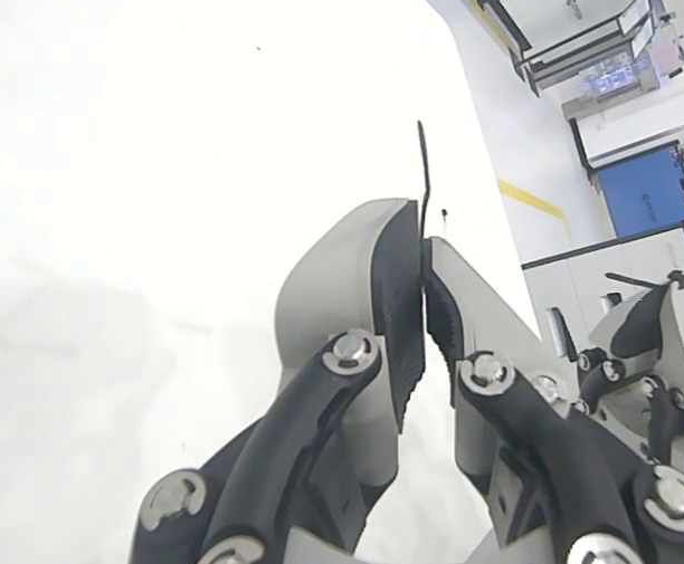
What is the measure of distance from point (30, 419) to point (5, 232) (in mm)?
65

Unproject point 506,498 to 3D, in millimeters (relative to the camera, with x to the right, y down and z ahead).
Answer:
(27, 36, 87)

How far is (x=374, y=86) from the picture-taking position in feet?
1.531

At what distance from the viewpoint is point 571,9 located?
330.4cm

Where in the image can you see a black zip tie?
(424, 163)

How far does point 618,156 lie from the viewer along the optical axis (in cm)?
364.0

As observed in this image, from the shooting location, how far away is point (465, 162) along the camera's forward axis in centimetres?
62.2

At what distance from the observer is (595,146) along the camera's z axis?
3.551 m

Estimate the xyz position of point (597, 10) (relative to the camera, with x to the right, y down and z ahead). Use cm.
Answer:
(179.5, -191.6, 332.2)

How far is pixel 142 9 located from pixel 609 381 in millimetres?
292

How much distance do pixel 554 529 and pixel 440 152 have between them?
1.762 ft

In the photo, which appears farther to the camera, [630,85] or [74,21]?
[630,85]

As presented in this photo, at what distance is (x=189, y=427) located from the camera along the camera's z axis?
23.9 centimetres

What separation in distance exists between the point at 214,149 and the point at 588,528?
0.866 ft

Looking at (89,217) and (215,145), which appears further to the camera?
(215,145)

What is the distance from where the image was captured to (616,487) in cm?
7.0

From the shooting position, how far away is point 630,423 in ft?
0.742

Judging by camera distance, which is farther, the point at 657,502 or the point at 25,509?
the point at 25,509
